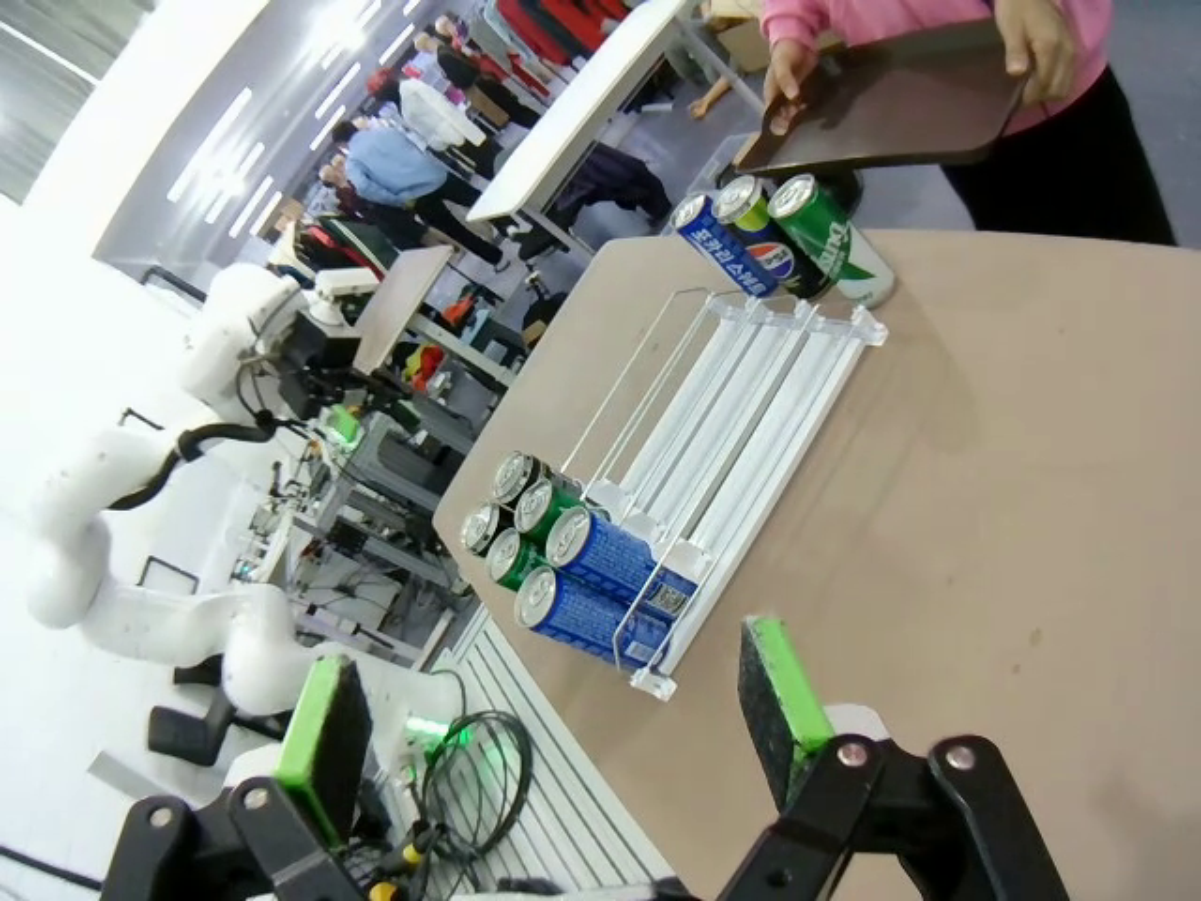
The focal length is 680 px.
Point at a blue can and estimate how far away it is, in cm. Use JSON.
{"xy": [695, 224], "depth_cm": 66.9}
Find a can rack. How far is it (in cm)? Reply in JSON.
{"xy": [744, 412], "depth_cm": 65.6}
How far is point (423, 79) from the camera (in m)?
4.37
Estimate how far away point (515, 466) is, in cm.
64.9
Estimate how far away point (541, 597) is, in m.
0.52
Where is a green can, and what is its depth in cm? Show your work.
Pixel: (515, 558)
Edge pixels: (492, 576), (531, 543)
Span in the image = √((531 − 492)² + (576 − 543)²) = 51 px
Actual span ≈ 4.6 cm
Distance from the camera = focal length × actual span / span in the image = 680 × 4.6 / 51 = 61.3 cm
